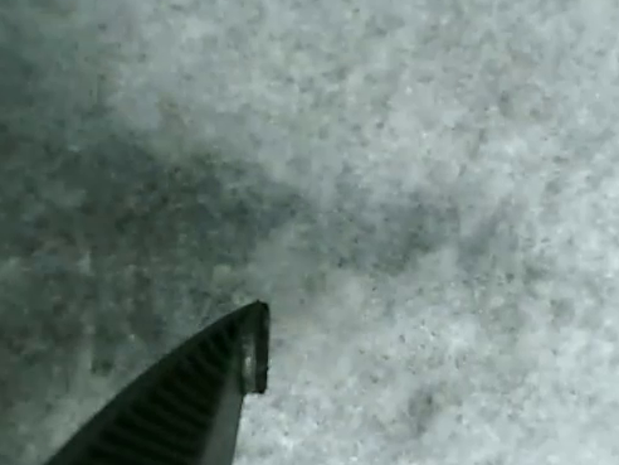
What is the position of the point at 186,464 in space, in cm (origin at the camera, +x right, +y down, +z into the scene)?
(-1.8, 3.4, 8.6)

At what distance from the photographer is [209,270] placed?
5.17 inches

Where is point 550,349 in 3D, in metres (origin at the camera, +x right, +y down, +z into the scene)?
(0.060, 0.029, 0.143)

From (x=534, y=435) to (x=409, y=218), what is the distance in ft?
0.208

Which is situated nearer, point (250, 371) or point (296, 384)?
point (250, 371)

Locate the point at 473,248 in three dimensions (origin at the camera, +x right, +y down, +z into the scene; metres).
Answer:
(0.041, 0.004, 0.141)

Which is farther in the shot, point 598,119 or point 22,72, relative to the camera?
point 598,119

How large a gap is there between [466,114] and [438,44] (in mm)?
18

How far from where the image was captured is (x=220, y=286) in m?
0.132

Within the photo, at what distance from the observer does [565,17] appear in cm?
14.2

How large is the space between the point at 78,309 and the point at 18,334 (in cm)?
1.3

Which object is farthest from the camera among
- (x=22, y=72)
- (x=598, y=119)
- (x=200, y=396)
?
(x=598, y=119)

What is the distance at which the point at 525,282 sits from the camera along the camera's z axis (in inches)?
5.60

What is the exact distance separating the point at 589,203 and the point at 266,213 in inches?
3.22

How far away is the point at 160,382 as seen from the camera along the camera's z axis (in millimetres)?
100

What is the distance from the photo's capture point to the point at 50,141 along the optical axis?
0.124 m

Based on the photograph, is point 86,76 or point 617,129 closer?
point 86,76

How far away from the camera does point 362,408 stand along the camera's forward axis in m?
0.137

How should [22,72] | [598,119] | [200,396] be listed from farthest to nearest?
[598,119]
[22,72]
[200,396]

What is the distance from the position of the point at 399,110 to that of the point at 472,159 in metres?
0.022

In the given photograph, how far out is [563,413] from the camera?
5.66 inches

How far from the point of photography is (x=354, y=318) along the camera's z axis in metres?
0.137

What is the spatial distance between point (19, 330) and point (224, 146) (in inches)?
2.34
